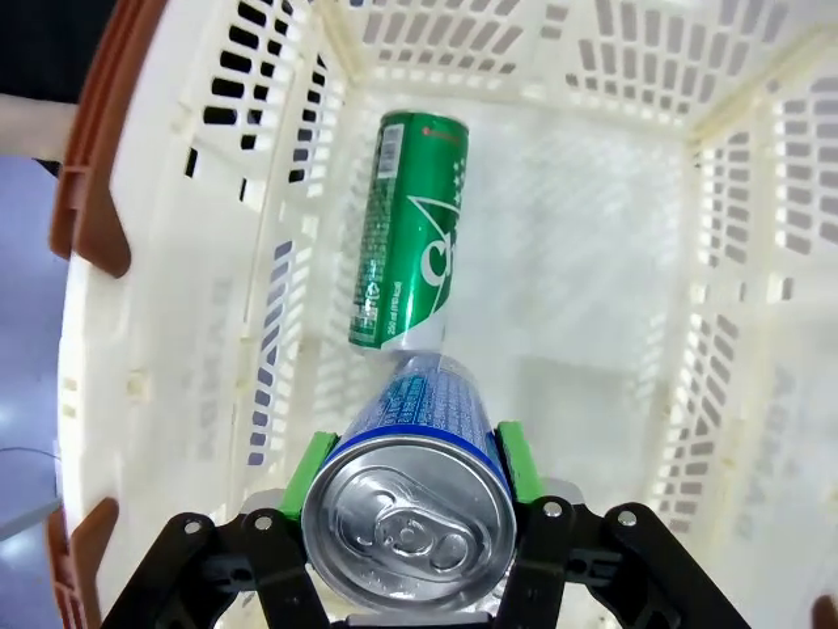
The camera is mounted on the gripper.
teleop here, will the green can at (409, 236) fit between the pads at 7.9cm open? Yes
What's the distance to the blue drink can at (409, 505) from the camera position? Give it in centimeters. 10.8cm
